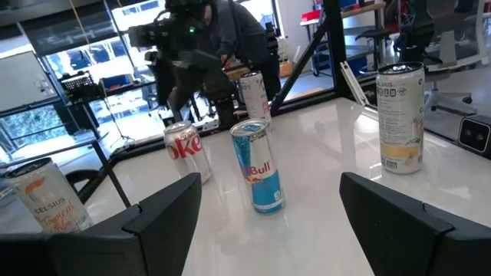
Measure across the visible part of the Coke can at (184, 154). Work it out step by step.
Real span: about 6.2 cm
Edge pixels: (172, 158), (203, 148)
Apparent span = sqrt((203 - 172)^2 + (158 - 148)^2) = 33 px
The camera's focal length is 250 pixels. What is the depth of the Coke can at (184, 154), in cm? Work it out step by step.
Distance = focal length * real span / apparent span = 250 * 6.2 / 33 = 47.0 cm
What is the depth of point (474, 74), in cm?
291.6
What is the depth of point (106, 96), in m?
3.47
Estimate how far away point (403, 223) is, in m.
0.07
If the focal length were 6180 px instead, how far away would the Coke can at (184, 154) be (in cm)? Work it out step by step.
Distance = focal length * real span / apparent span = 6180 * 6.2 / 33 = 1161.1 cm
